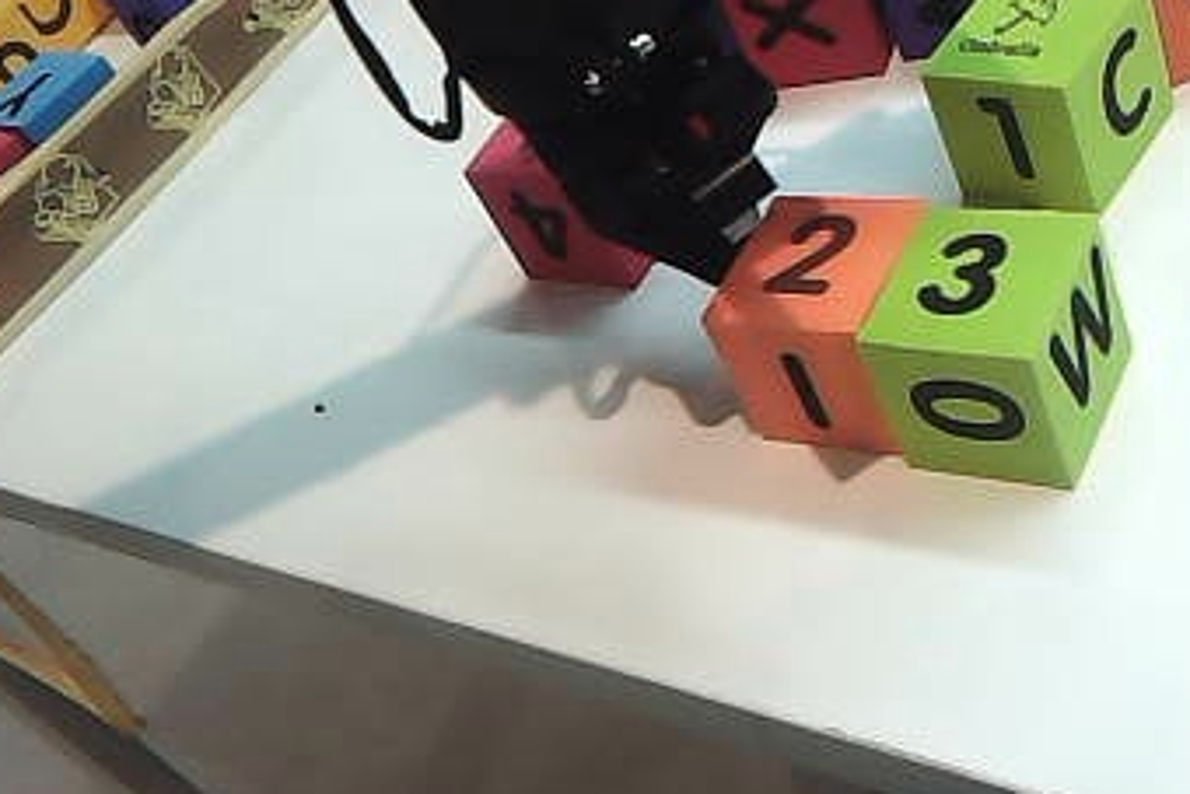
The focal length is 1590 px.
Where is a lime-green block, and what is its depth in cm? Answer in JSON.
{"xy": [1051, 78], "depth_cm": 45.1}
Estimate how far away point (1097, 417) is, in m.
0.417
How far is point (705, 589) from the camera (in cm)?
43.6
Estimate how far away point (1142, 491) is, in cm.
40.4
